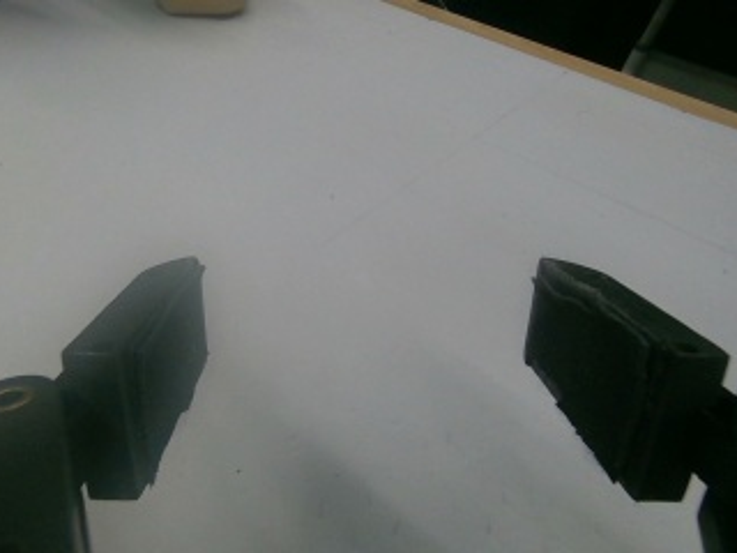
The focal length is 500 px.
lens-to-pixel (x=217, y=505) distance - 12 cm.
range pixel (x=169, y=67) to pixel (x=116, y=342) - 27 cm.
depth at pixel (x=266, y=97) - 27 cm.
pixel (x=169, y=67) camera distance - 28 cm.
